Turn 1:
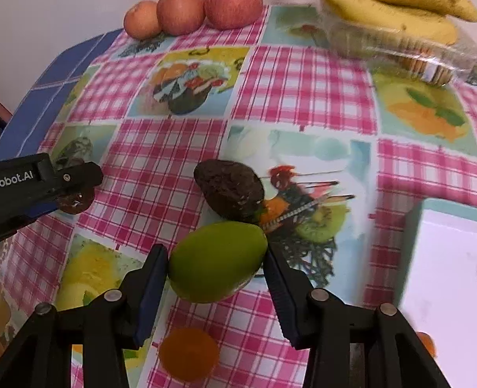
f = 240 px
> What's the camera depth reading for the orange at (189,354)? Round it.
0.11 m.
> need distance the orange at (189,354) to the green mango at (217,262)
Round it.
0.06 m.
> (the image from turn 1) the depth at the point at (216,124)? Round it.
0.20 m.
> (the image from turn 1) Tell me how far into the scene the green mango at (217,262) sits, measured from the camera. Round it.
0.10 m.
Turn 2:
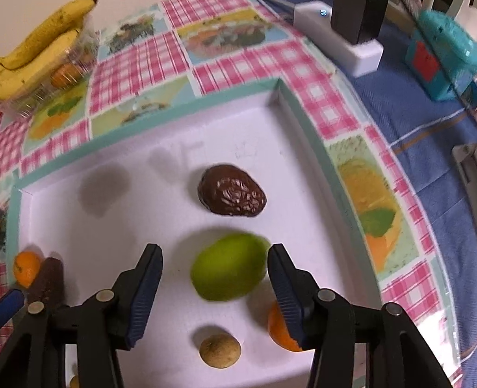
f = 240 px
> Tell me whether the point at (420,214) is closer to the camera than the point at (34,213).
Yep.
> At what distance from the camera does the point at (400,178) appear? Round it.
0.17 m.
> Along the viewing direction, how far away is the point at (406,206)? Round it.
0.16 m.
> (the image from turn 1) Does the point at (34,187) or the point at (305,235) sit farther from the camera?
The point at (305,235).
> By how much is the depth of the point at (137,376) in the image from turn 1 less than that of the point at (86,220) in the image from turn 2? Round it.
0.05 m.
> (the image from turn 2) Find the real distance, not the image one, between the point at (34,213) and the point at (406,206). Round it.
0.35 m.
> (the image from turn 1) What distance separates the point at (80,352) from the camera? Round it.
0.14 m.
